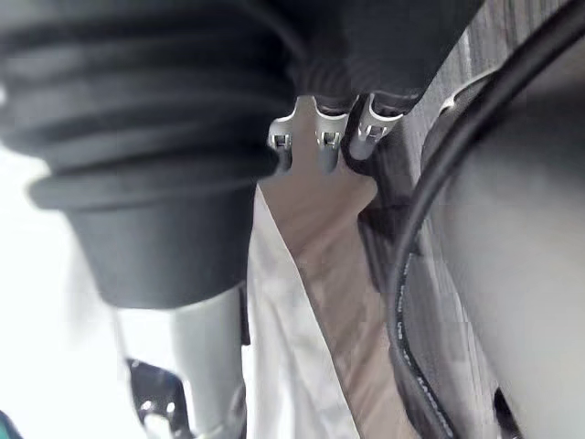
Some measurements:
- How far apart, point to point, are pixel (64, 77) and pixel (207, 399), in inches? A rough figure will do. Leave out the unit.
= 3
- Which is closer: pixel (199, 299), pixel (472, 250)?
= pixel (199, 299)
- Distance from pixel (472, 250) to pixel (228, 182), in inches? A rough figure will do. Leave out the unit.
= 3
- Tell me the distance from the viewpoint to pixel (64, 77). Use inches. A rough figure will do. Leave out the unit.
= 2
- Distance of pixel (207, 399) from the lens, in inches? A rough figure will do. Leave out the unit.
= 3
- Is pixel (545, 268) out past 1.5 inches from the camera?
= Yes.
